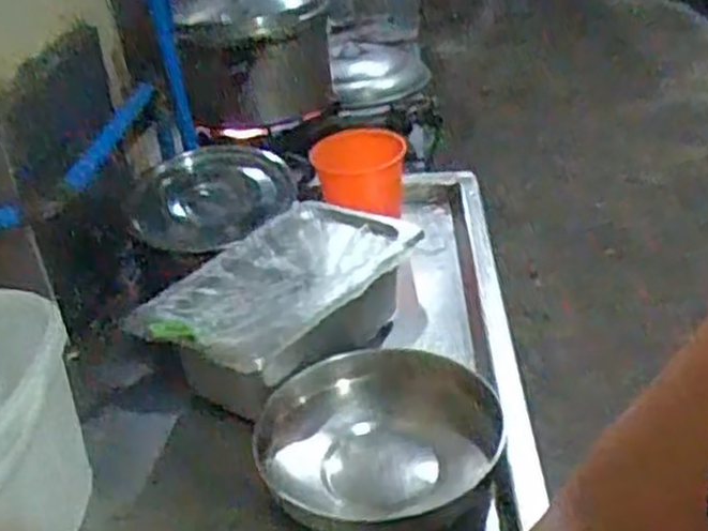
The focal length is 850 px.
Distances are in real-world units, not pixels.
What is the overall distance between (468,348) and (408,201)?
29.5cm

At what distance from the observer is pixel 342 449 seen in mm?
738

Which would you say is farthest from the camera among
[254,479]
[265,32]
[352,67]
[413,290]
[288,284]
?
[352,67]

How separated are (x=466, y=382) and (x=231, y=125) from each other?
0.884 meters

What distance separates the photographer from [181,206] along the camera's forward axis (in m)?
0.962

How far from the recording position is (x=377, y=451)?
2.413 feet

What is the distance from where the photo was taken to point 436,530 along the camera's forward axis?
0.633 m

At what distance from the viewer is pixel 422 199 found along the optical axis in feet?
3.590

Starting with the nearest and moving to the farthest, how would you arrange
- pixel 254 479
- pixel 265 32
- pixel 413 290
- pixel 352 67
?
pixel 254 479, pixel 413 290, pixel 265 32, pixel 352 67

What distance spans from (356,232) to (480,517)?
1.110 ft

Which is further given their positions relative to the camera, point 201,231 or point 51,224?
point 201,231

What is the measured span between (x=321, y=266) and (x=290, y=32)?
2.293 ft

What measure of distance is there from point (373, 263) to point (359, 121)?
2.887 ft

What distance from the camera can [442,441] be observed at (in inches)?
29.08

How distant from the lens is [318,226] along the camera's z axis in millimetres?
892

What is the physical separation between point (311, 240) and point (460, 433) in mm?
255

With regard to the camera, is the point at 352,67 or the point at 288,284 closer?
the point at 288,284

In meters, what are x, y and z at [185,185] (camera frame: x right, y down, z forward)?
(-0.195, -0.092, 0.982)

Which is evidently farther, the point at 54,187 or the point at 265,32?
the point at 265,32

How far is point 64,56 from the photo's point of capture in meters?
0.937

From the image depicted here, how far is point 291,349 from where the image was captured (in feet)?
2.371

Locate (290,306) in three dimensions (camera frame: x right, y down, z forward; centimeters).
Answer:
(-5.5, 3.6, 74.8)

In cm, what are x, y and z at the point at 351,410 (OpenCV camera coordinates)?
(-0.2, 12.8, 75.2)
